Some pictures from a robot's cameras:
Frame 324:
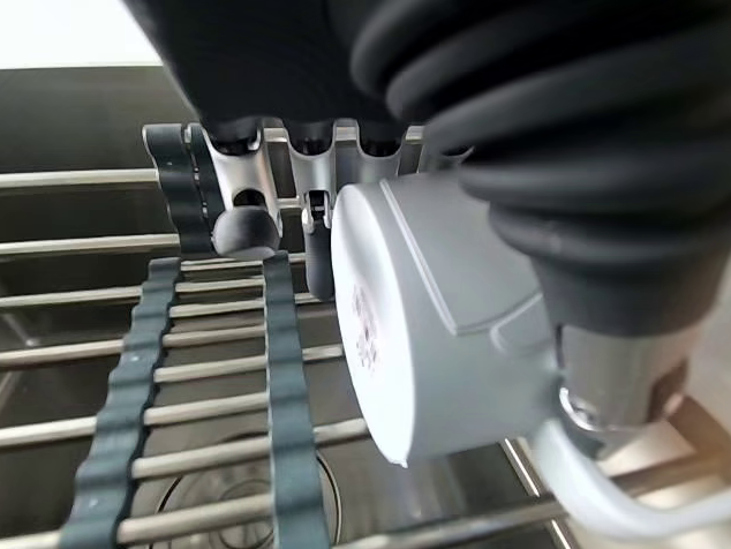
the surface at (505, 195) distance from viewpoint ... 6 cm
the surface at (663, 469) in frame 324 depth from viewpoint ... 8 cm
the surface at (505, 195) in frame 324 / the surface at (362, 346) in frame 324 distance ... 7 cm
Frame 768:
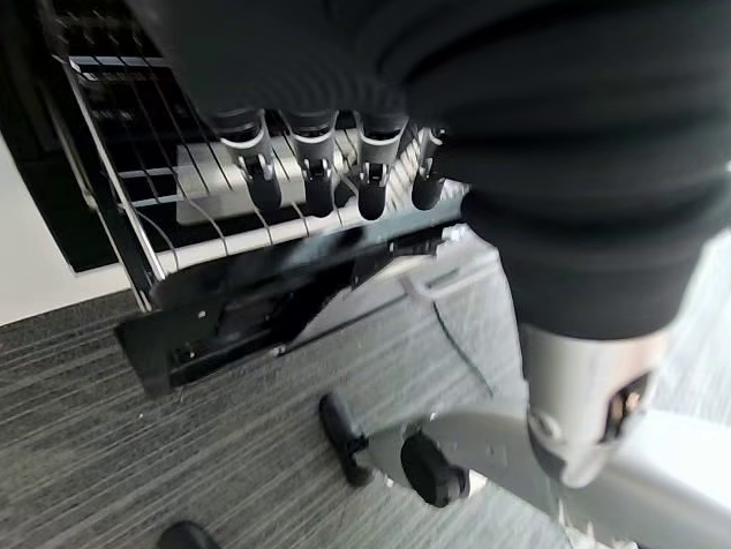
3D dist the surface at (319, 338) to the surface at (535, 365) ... 71 cm
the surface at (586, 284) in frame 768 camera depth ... 7 cm
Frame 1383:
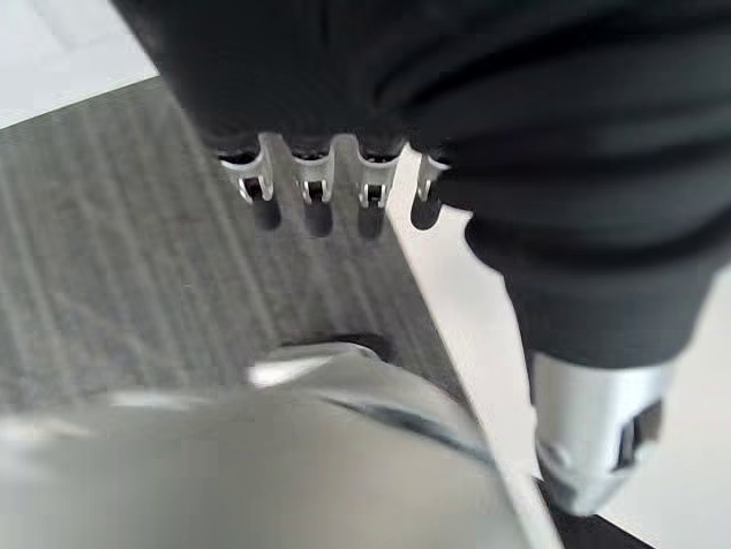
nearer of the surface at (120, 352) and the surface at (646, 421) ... the surface at (646, 421)
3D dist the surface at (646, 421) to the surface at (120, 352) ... 67 cm
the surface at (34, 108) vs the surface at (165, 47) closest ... the surface at (165, 47)
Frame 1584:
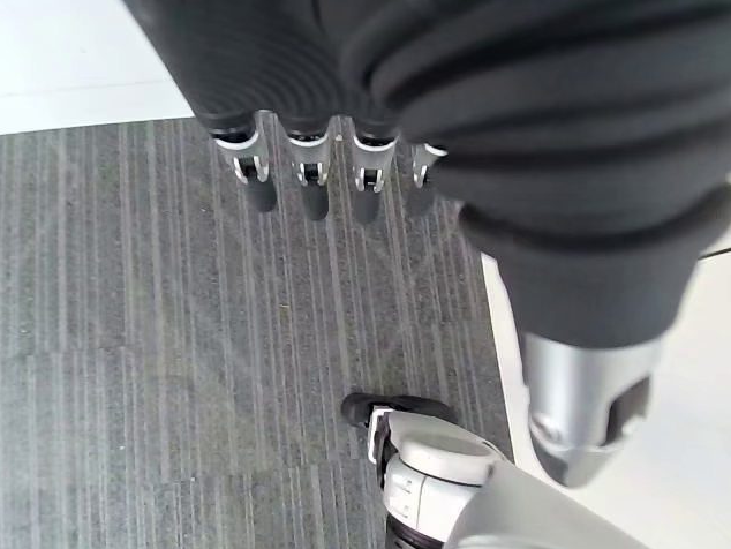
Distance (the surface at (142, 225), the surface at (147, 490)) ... 44 cm
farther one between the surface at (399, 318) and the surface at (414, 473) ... the surface at (399, 318)
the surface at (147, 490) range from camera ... 58 cm
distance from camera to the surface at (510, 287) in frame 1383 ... 6 cm
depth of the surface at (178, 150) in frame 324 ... 18 cm
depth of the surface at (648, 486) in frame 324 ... 8 cm
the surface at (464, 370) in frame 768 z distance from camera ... 93 cm
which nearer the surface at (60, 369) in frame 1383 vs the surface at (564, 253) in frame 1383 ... the surface at (564, 253) in frame 1383
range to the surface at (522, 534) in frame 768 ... 82 cm
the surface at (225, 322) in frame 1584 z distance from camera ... 62 cm
